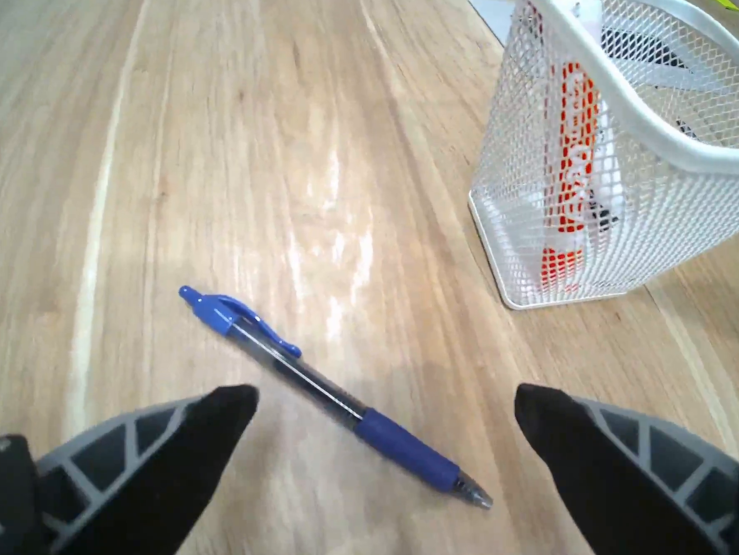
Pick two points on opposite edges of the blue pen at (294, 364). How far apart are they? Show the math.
True span ≈ 14.2 cm
Edges: (187, 286), (488, 508)
Apparent span = sqrt((488 - 187)^2 + (508 - 286)^2) = 374 px
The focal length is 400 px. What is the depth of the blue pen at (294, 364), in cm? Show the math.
Depth = focal length * true span / apparent span = 400 * 14.2 / 374 = 15.2 cm
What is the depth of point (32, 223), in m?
0.167
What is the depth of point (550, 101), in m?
0.120
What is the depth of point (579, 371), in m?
0.172
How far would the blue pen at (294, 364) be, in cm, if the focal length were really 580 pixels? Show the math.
Depth = focal length * true span / apparent span = 580 * 14.2 / 374 = 22.0 cm
